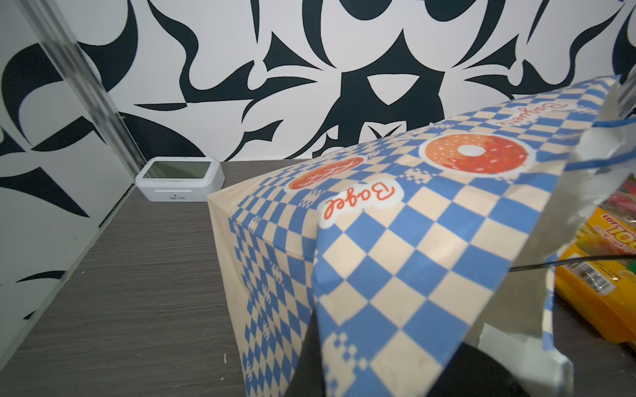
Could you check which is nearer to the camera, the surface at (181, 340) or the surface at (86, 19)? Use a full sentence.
The nearer to the camera, of the surface at (181, 340) and the surface at (86, 19), is the surface at (181, 340).
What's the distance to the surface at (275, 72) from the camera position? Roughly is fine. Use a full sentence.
The surface at (275, 72) lies at roughly 18 inches from the camera.
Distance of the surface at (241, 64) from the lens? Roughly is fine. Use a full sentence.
The distance between the lens and the surface at (241, 64) is 17 inches.
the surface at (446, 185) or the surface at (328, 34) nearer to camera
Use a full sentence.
Between the surface at (446, 185) and the surface at (328, 34), the lens is nearest to the surface at (446, 185).
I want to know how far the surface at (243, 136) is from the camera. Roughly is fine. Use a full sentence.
The surface at (243, 136) lies at roughly 21 inches from the camera.
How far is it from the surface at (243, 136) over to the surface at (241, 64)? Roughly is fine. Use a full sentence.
The surface at (243, 136) and the surface at (241, 64) sit about 6 inches from each other.
